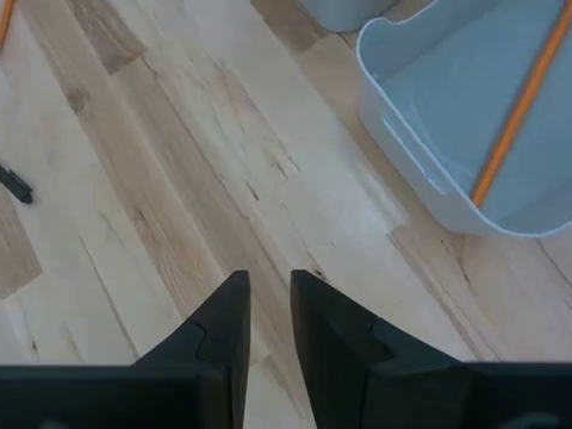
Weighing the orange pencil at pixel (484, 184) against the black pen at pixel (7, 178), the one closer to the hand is the orange pencil.
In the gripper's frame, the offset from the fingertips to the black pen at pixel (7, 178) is 8.1 inches left, 1.2 inches down and 9.0 inches forward.
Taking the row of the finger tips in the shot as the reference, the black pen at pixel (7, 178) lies above it.
